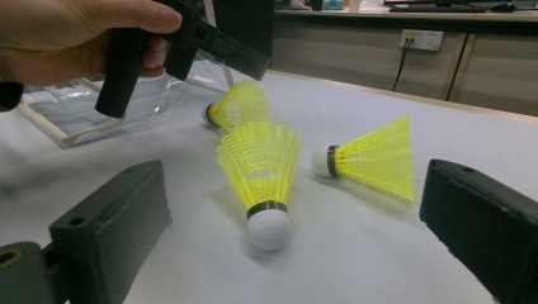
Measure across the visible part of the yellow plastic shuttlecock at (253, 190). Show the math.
Actual size ≈ 7.8 cm
Endpoints: (248, 236), (261, 122)
Apparent size = √((261 - 248)² + (236 - 122)²) = 115 px
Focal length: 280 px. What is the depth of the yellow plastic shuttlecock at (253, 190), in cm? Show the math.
Distance from the camera = focal length · actual size / apparent size = 280 · 7.8 / 115 = 19.0 cm
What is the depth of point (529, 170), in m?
0.246
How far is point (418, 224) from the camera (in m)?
0.188
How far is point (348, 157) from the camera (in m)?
0.218
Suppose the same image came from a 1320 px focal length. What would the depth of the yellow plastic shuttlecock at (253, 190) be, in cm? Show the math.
Distance from the camera = focal length · actual size / apparent size = 1320 · 7.8 / 115 = 89.5 cm
